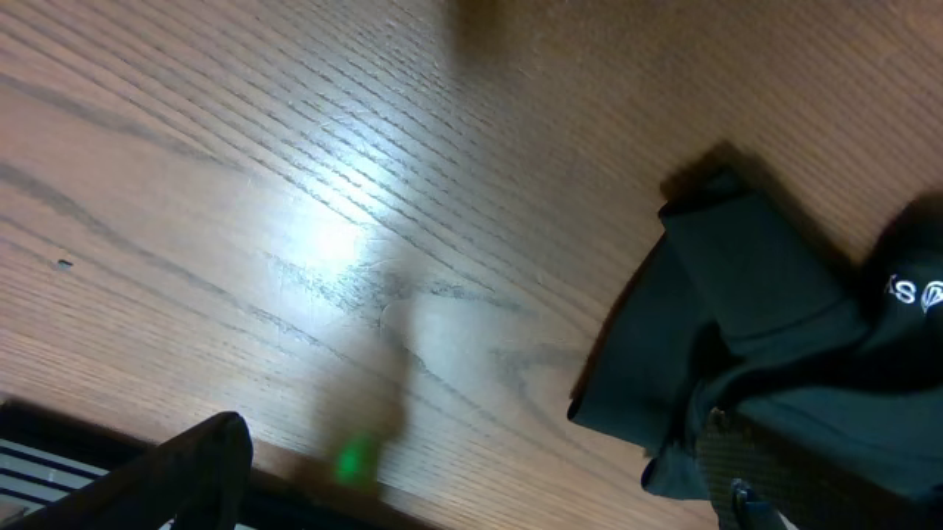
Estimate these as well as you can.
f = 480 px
Question: Is the black cloth @ (x=747, y=331) sitting left or right of the fingertips?
Answer: Right

Question: What's the distance to the black cloth @ (x=747, y=331) from the camera position in centimetres?
Answer: 20.2 cm

